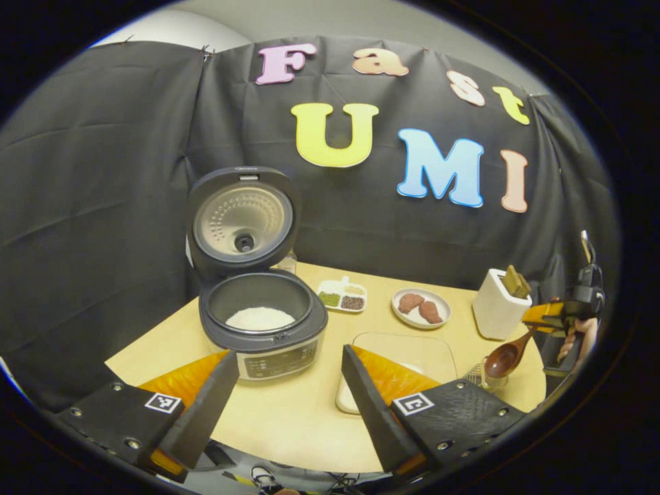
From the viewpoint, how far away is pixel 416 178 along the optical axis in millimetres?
769

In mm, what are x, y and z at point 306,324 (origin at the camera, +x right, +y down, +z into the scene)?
(-35, 148, 347)

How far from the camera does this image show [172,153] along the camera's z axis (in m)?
0.71

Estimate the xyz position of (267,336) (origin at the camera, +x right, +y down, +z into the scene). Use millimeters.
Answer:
(-95, 160, 309)

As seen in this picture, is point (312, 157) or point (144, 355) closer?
point (144, 355)

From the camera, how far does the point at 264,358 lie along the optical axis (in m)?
0.29

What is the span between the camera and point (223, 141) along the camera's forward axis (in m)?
0.77

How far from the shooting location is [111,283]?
0.53m

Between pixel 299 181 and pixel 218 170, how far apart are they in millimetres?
524

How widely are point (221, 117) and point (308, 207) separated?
632 millimetres

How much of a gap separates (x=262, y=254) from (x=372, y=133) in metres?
0.67

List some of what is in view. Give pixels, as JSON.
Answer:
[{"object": "wire holder", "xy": [480, 375]}]

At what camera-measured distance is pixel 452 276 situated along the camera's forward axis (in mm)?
880

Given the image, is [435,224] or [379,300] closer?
[379,300]

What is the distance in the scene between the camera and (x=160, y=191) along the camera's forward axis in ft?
2.33

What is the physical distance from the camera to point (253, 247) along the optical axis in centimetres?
45.6

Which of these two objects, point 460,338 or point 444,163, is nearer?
point 460,338

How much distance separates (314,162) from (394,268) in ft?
1.92
